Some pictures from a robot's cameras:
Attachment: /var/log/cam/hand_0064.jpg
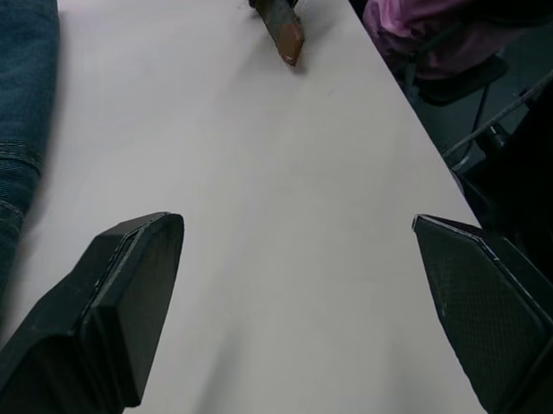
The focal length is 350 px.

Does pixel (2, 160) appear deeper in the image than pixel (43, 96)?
Nope
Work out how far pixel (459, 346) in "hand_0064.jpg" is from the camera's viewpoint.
~7.8 cm
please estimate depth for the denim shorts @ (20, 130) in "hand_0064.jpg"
~22.8 cm
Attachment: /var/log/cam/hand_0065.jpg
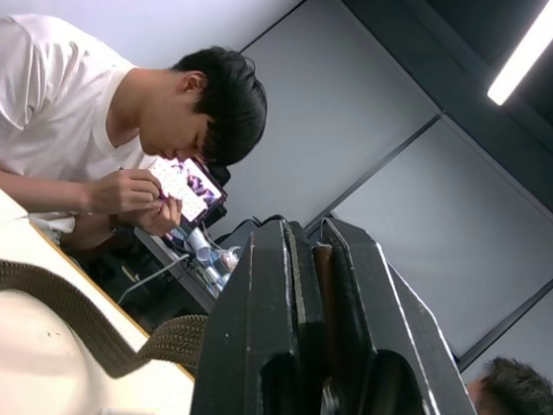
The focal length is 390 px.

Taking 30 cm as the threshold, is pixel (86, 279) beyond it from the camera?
Yep
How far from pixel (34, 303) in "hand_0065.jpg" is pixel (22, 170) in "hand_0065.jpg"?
~50.1 cm
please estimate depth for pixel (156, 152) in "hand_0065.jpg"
~84.7 cm
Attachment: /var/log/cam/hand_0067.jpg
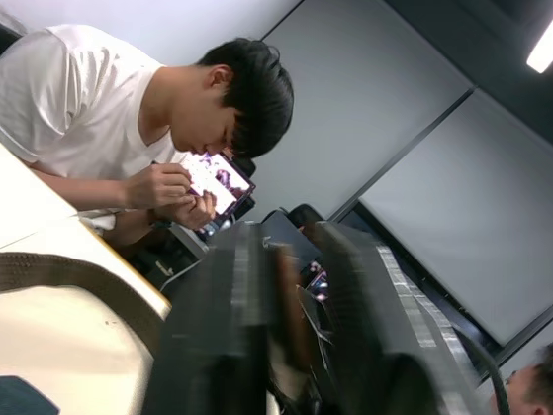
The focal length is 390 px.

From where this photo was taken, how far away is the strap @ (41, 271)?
~34.8 cm
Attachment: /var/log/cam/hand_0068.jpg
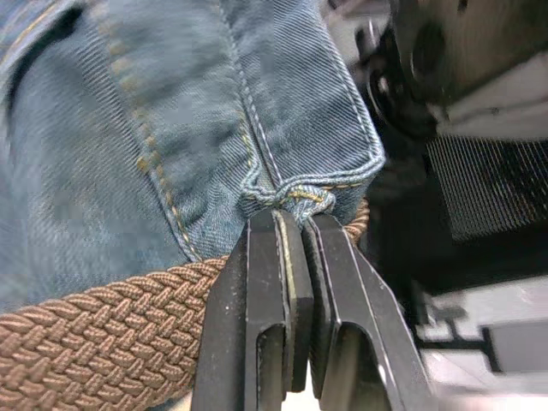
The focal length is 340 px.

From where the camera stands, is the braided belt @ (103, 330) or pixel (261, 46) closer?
The braided belt @ (103, 330)
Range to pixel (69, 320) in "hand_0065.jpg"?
~39.9 cm
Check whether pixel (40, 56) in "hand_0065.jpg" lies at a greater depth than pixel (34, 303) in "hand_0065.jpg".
Yep
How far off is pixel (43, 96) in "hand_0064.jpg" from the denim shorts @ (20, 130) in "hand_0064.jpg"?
~4.2 cm
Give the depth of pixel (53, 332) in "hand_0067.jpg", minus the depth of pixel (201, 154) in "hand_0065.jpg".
-49.7 cm
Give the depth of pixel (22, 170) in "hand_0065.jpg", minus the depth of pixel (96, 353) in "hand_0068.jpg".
69.3 cm
